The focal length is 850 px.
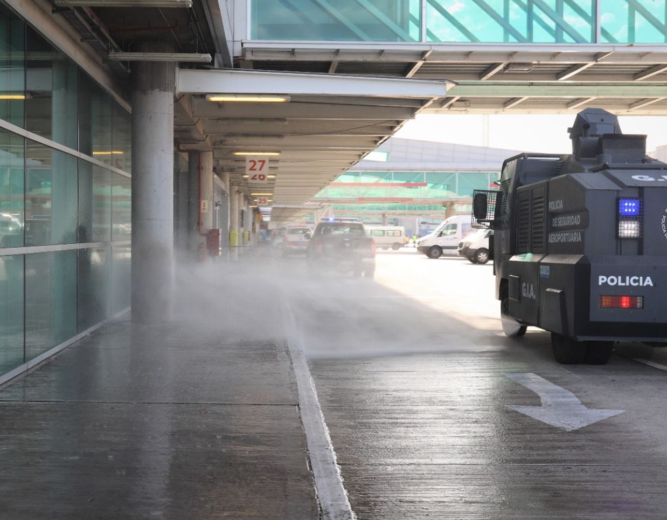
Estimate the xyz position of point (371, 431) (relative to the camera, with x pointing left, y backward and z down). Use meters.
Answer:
(-0.30, -6.77, 1.35)

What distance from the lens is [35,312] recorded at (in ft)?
31.6

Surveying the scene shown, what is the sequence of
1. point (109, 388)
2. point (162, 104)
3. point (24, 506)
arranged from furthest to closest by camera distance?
point (162, 104) > point (109, 388) > point (24, 506)

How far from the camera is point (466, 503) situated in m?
4.95

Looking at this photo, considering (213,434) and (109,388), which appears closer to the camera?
(213,434)

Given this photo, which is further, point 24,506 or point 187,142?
point 187,142

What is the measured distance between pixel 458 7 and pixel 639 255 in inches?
301

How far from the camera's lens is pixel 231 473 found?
548cm

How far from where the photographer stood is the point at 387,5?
50.7ft

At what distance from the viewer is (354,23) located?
1540cm

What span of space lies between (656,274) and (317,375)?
3.86m

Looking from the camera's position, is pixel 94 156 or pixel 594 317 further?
pixel 94 156

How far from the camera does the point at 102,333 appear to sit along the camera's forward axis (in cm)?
1267

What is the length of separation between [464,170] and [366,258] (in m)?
45.1

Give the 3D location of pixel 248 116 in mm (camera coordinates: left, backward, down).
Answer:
(1942, -19589, -3289)

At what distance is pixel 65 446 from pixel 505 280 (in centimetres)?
786

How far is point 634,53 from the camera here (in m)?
15.6

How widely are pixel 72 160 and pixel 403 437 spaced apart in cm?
660

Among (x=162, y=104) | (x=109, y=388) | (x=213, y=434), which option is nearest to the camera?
(x=213, y=434)

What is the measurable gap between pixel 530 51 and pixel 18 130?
9828mm

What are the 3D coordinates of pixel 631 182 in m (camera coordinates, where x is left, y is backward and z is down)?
(-3.27, -9.32, -0.85)

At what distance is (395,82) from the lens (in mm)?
15018

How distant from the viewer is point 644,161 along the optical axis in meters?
10.6
